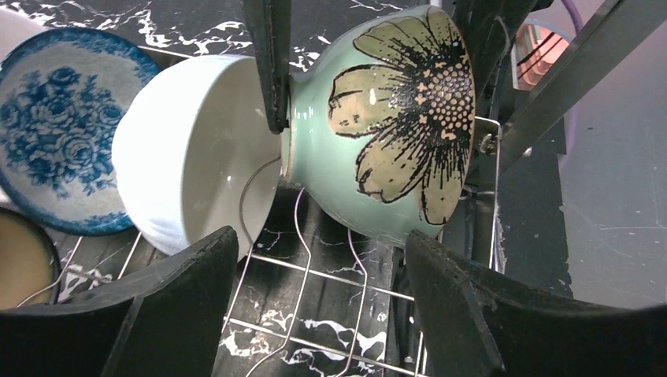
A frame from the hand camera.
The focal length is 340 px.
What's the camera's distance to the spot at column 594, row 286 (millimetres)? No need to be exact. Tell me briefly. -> About 255 mm.
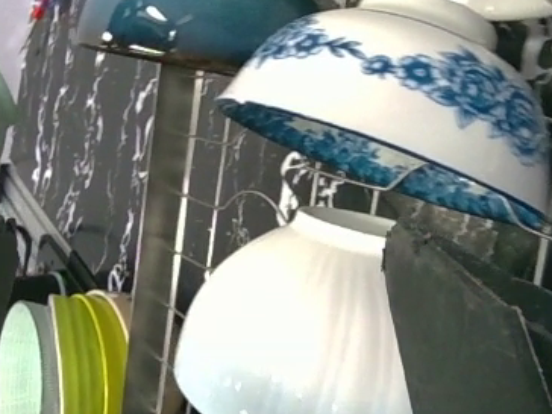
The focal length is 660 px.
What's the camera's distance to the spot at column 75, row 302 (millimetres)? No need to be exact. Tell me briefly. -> About 468 mm.
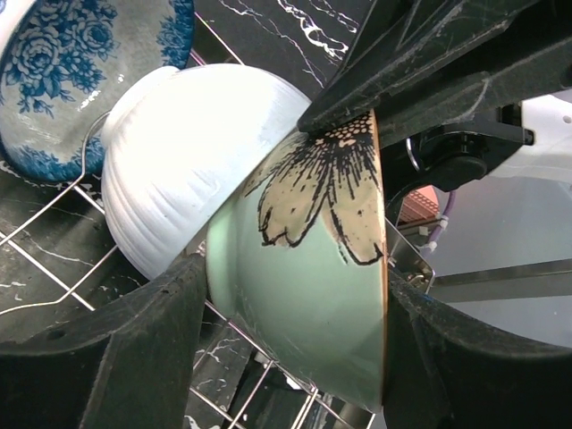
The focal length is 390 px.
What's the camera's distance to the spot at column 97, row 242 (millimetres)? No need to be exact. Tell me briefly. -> About 256 mm.
